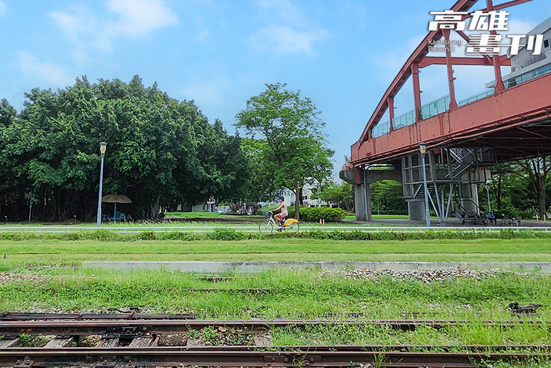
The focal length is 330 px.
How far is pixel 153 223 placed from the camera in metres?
24.3

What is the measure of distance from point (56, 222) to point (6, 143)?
7817mm

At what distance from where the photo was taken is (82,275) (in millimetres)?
8352

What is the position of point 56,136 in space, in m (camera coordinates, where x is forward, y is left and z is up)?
(26.59, 17.75, 3.89)

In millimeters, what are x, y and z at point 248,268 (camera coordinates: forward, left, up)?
(9844, 818, -2546)

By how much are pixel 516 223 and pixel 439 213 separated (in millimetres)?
4993

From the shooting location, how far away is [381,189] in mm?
53219

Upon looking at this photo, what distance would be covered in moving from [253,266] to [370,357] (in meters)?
6.20

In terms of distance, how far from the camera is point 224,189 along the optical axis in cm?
3275

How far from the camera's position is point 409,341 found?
4.57 meters

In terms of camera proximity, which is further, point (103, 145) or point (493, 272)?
point (103, 145)

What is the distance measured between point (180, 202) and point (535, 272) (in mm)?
33930

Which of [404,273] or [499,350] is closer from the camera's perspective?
[499,350]

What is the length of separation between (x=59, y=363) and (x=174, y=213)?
47363mm

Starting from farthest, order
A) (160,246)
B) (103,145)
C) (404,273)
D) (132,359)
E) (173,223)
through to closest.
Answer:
1. (173,223)
2. (103,145)
3. (160,246)
4. (404,273)
5. (132,359)

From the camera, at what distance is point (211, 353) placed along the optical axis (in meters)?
4.04

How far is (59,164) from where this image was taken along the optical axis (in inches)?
1101

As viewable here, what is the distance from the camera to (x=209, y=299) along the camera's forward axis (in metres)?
6.22

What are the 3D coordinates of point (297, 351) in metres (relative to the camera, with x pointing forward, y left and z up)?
(4.09, -0.27, -2.08)

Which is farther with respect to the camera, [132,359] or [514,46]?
[514,46]

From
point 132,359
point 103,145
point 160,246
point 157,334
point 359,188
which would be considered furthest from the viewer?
point 359,188

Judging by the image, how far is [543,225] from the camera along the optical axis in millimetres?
23984

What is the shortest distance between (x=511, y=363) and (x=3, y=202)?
4125cm
